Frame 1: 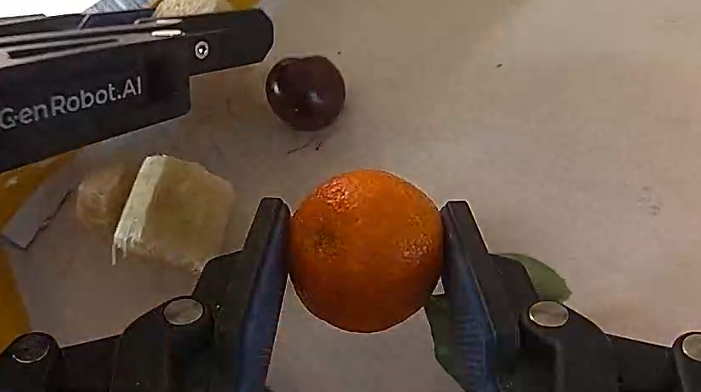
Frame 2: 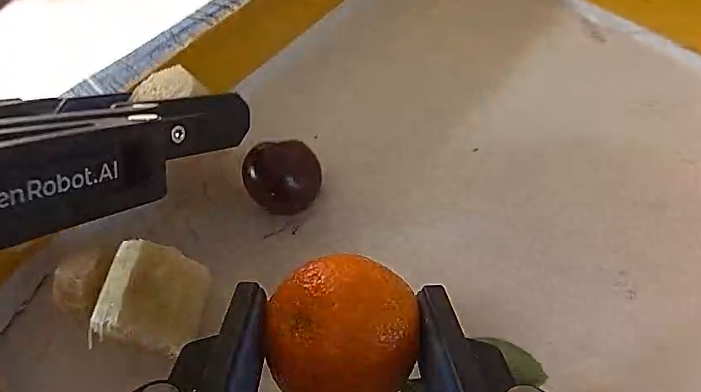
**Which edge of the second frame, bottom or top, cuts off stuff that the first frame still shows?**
bottom

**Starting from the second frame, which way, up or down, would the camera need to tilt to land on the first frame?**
down

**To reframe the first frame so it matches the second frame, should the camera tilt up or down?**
up

